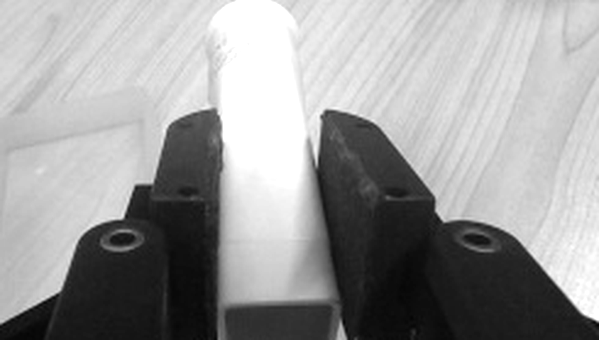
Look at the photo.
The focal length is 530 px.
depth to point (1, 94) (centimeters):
23.3
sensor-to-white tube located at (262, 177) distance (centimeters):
9.8
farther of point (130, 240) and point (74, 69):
point (74, 69)
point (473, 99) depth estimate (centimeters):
21.3
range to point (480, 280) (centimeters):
6.9
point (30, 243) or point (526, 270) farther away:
point (30, 243)
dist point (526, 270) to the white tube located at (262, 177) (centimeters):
4.5
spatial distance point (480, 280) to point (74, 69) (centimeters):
21.9
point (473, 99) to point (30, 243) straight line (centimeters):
17.9
